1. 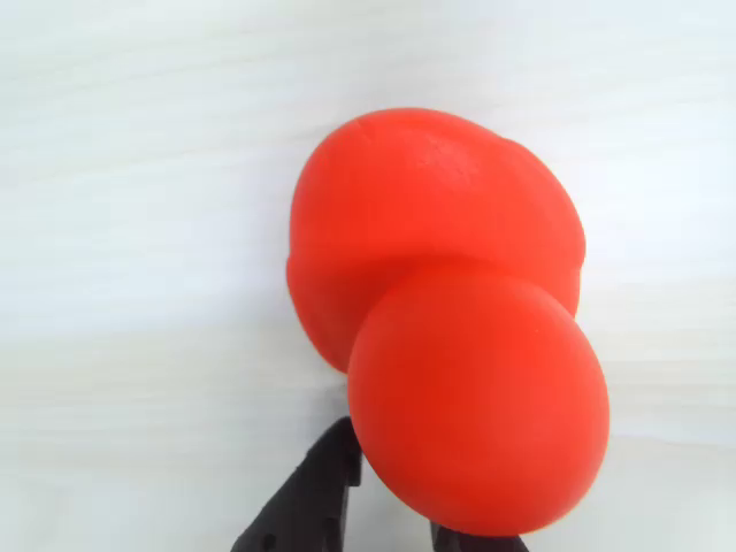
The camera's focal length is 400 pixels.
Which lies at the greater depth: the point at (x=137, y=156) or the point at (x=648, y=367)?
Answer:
The point at (x=137, y=156)
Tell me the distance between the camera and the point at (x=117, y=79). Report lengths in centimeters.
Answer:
13.1 centimetres
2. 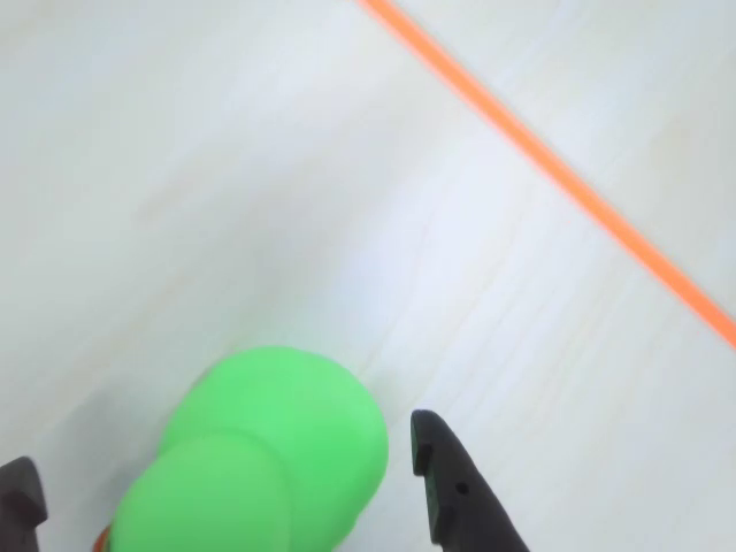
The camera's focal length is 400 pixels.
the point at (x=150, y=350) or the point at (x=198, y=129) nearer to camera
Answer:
The point at (x=150, y=350)
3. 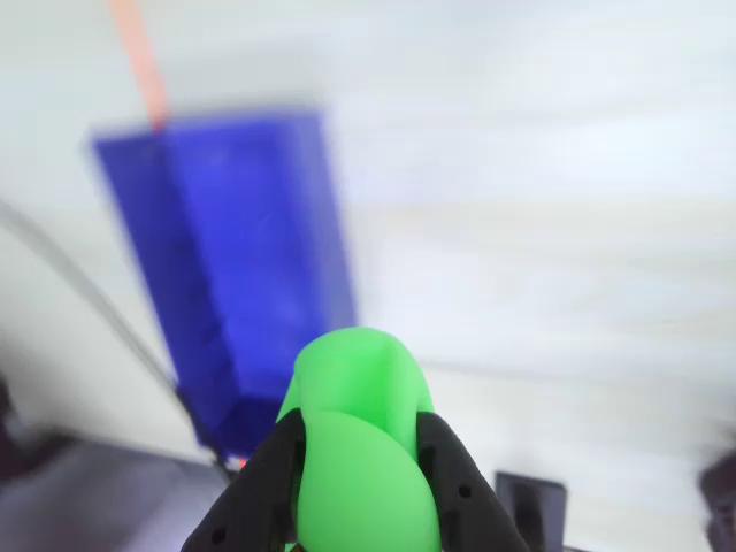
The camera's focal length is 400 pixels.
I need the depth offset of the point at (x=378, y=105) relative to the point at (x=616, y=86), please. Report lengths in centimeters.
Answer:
4.0 centimetres
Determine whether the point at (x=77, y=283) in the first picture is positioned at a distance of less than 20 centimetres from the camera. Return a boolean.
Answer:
True
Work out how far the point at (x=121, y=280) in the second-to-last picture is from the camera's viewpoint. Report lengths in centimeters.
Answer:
18.0 centimetres
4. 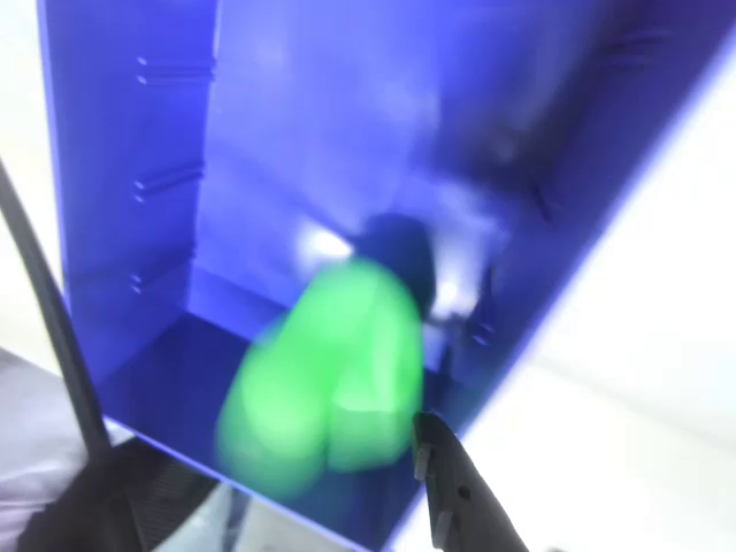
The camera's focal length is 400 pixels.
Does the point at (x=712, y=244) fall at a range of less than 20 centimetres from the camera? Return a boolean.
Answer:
True
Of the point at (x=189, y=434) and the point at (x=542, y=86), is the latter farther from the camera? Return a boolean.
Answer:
False
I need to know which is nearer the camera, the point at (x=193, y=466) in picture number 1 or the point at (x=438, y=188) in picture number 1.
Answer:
The point at (x=438, y=188) in picture number 1
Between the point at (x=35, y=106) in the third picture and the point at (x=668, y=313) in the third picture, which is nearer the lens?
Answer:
The point at (x=668, y=313) in the third picture
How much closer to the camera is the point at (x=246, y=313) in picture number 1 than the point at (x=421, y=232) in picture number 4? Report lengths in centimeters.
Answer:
3.6 centimetres
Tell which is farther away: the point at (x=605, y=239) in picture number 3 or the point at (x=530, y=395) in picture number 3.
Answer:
The point at (x=530, y=395) in picture number 3
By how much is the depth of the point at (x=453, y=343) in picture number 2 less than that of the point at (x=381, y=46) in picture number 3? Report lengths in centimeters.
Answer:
3.4 centimetres
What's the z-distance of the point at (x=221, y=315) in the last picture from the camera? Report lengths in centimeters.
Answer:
20.9 centimetres
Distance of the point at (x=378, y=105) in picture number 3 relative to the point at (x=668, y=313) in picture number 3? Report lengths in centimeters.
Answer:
19.9 centimetres
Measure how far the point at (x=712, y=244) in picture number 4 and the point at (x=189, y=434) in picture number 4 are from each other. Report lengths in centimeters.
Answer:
21.1 centimetres
